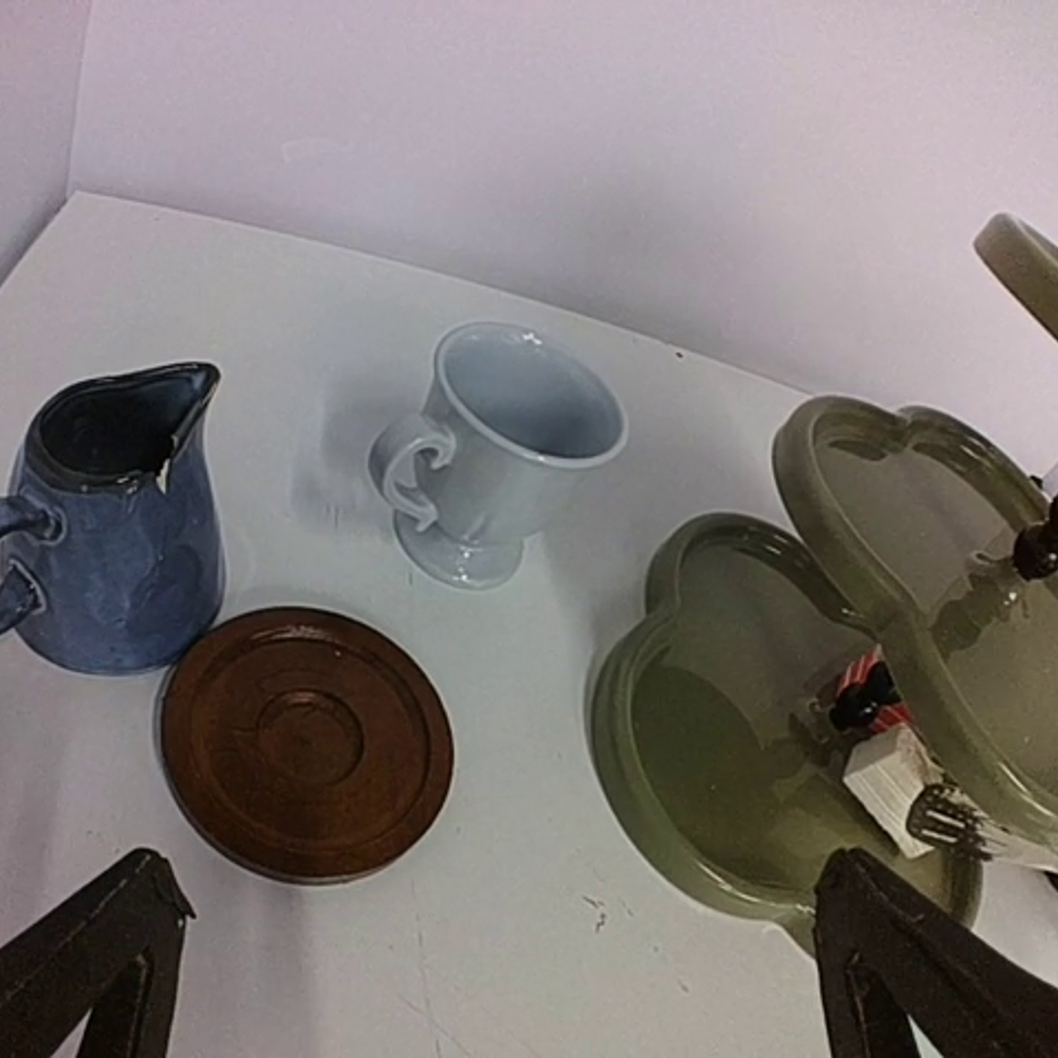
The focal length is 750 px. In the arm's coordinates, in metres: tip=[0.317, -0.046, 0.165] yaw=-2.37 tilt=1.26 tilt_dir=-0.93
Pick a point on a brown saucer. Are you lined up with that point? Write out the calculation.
Brown saucer: pixel (303, 746)
Where the gripper would land if it went straight down: (306, 1015)
Error right in the image: about -0.015 m
Error up in the image: about 0.095 m
Image right, in the arm's axes = (cos(yaw), sin(yaw)) = (cos(-2.37), sin(-2.37)) = (-0.717, -0.697)
Image up, in the arm's axes = (-sin(yaw), cos(yaw)) = (0.697, -0.717)
Move = error right * image right + error up * image up = -0.015 * (-0.717, -0.697) + 0.095 * (0.697, -0.717) = (0.077, -0.058) m
Goal = tip + move = (0.317, -0.046) + (0.077, -0.058) = (0.394, -0.104) m
Length of the move = sqrt(0.077^2 + (-0.058)^2) = 0.096 m
Lined up (within 0.02 m)? 0.096 >= 0.02, so no
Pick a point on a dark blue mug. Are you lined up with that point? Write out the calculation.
Dark blue mug: pixel (109, 530)
Where the gripper would land if it went straight down: (306, 1015)
Error right in the image: about -0.096 m
Error up in the image: about 0.120 m
Image right, in the arm's axes = (cos(yaw), sin(yaw)) = (cos(-2.37), sin(-2.37)) = (-0.717, -0.697)
Image up, in the arm's axes = (-sin(yaw), cos(yaw)) = (0.697, -0.717)
Move = error right * image right + error up * image up = -0.096 * (-0.717, -0.697) + 0.120 * (0.697, -0.717) = (0.152, -0.019) m
Goal = tip + move = (0.317, -0.046) + (0.152, -0.019) = (0.469, -0.065) m
Length of the move = sqrt(0.152^2 + (-0.019)^2) = 0.153 m
Lined up (within 0.02 m)? 0.153 >= 0.02, so no
